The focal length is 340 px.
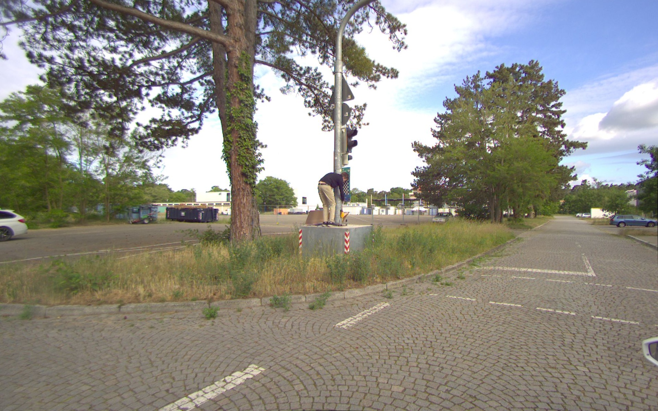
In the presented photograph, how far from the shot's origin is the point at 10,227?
1549 centimetres

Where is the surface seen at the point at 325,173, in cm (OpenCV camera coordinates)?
(-15, -81, 816)

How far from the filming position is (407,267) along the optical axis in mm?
7730

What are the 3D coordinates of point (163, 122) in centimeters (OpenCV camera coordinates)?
(-674, -331, 1355)

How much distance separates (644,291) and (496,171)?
26905mm

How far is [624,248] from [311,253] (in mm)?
14211

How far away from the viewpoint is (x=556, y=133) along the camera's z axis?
41.8m

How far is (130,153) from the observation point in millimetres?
28319

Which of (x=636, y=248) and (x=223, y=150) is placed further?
(x=636, y=248)

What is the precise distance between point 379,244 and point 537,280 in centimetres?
418

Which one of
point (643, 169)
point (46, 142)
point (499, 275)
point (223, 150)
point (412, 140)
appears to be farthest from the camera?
point (412, 140)

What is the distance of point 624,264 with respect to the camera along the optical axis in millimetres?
9514

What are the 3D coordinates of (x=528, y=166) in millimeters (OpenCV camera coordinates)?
(16907, -3444, 28924)

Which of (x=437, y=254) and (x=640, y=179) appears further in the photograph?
(x=640, y=179)

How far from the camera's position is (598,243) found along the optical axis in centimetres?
1581

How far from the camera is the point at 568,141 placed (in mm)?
40396

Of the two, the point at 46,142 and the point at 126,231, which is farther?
the point at 46,142

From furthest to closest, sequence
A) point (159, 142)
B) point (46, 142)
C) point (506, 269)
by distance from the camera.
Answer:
point (46, 142), point (159, 142), point (506, 269)

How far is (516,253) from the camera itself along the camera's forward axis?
40.0 ft

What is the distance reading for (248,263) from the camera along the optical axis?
23.6 ft

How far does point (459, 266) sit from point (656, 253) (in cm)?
910

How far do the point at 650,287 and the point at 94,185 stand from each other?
33.6m

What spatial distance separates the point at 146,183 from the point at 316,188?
25.1m
